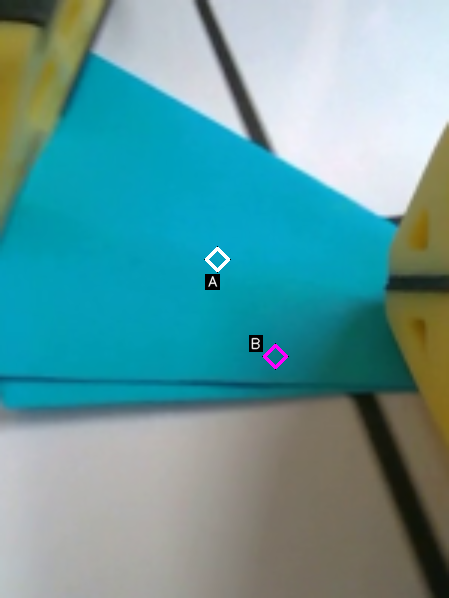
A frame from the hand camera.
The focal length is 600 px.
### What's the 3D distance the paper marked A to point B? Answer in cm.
2.1

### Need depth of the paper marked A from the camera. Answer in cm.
10.0

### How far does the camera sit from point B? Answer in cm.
9.0

